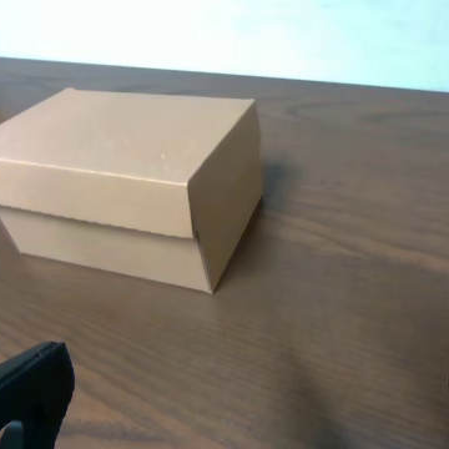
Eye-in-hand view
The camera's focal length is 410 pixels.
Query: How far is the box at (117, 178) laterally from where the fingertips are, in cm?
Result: My estimate is 8.8 centimeters to the left.
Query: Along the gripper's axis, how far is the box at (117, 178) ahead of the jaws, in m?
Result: The box at (117, 178) is 0.169 meters ahead.
